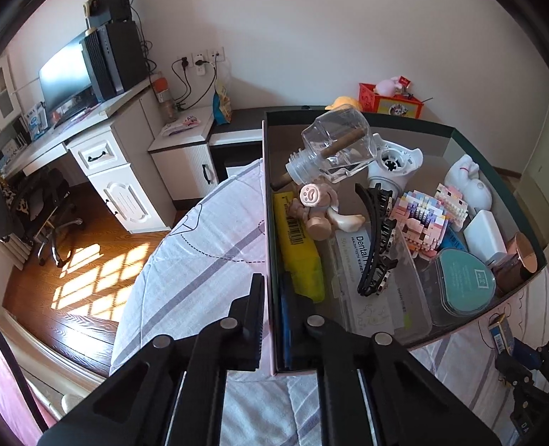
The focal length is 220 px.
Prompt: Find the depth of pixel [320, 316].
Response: about 7.9 centimetres

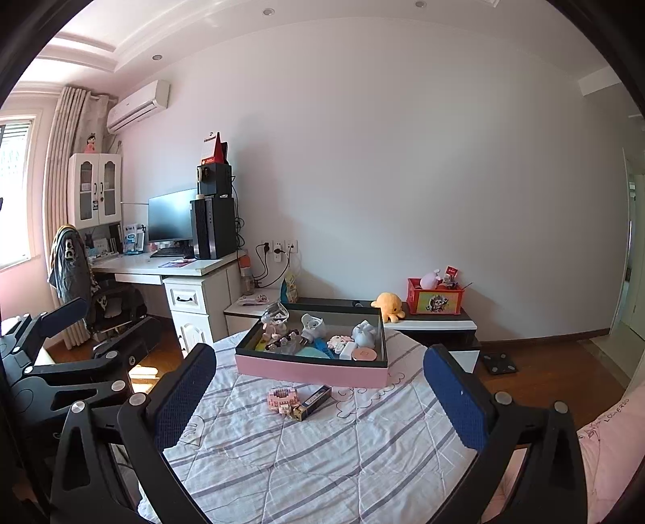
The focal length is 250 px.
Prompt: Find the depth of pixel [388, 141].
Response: about 133.8 centimetres

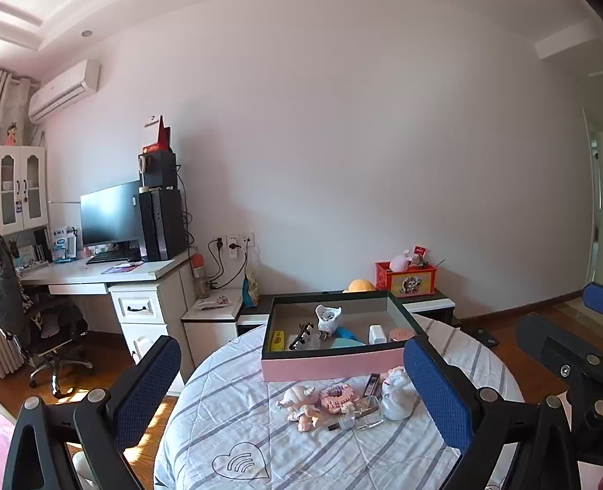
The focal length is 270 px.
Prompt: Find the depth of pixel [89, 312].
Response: about 166.3 centimetres

